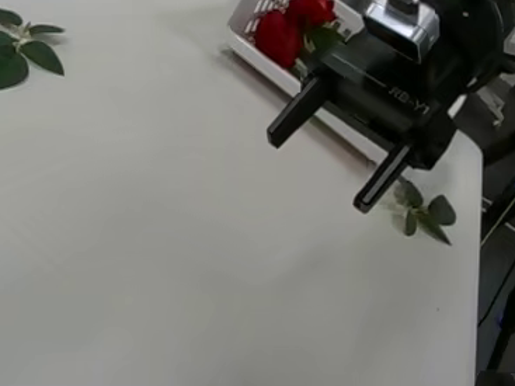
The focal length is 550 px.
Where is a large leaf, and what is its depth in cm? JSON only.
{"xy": [42, 54], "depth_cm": 62.5}
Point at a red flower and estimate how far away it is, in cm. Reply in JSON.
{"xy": [274, 35], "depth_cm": 85.6}
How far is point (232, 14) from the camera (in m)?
0.845
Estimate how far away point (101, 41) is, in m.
0.723
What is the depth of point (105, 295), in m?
0.420
